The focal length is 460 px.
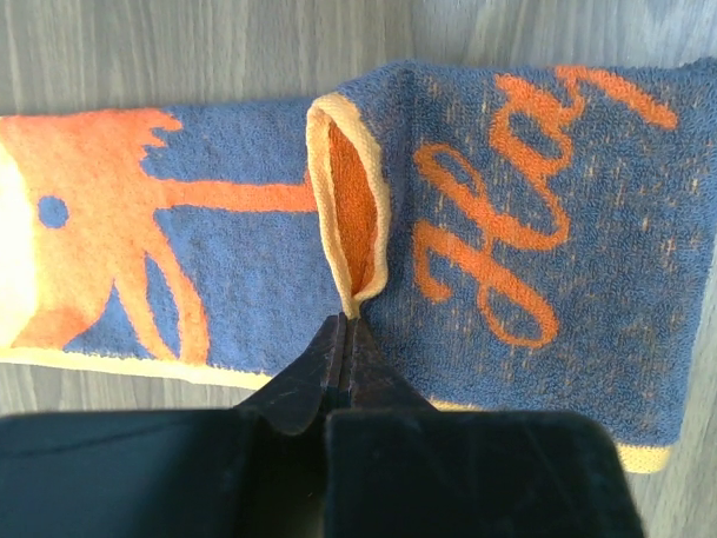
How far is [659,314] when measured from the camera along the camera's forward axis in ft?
0.468

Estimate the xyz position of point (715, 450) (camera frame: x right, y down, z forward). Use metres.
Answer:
(0.134, 0.068, 0.168)

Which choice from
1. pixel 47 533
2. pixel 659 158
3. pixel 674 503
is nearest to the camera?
pixel 47 533

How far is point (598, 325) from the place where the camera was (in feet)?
0.487

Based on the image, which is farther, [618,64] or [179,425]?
[618,64]

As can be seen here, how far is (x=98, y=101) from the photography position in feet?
0.690

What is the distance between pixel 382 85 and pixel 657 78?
0.079m

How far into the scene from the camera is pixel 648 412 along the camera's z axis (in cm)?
14.6

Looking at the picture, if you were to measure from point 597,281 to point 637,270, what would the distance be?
12 millimetres

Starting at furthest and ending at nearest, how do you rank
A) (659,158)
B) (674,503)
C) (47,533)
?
(674,503) > (659,158) > (47,533)

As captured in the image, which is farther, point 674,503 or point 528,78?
point 674,503

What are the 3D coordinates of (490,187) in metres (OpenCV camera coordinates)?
(0.043, -0.027, 0.151)

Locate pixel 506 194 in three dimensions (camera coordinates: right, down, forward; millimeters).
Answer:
(48, -24, 149)

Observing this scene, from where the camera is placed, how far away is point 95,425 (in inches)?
1.32

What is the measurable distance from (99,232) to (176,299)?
0.049m

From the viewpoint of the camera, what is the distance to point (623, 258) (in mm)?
143

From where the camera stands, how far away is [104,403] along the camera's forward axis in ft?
0.856

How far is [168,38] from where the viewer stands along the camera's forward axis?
7.57 inches

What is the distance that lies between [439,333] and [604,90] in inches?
3.64

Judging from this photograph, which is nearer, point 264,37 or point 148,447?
point 148,447

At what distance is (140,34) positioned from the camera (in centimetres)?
19.6

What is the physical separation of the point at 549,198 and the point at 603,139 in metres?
0.023

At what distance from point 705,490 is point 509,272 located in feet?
0.395
